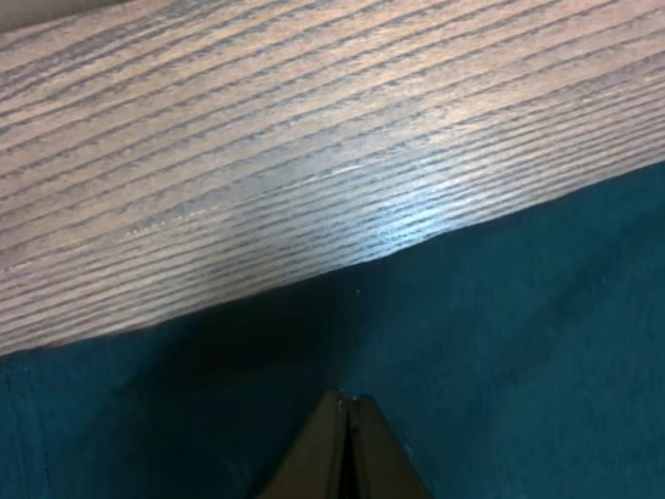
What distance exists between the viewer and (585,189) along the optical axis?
16.1 centimetres

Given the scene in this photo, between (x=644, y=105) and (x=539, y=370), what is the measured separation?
0.10 meters

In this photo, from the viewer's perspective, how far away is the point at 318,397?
151 millimetres

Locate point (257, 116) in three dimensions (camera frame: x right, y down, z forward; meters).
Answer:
(-0.026, -0.046, 0.164)

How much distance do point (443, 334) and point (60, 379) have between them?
124 millimetres

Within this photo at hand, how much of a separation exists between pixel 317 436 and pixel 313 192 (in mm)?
101

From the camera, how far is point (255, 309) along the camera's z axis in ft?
0.51

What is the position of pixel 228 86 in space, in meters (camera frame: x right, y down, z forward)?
(-0.037, -0.057, 0.165)

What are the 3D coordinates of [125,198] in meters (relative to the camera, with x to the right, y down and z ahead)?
(-0.070, -0.017, 0.160)

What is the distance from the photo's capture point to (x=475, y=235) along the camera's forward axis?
15.8cm

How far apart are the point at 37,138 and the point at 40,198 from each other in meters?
0.02

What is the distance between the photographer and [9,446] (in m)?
0.15

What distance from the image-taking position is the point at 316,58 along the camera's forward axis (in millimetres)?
167

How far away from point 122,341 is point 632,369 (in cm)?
16.9

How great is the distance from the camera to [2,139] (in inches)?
6.39

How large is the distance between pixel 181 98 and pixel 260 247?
60mm

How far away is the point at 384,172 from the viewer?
16.1 centimetres

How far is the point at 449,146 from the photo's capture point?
0.534ft
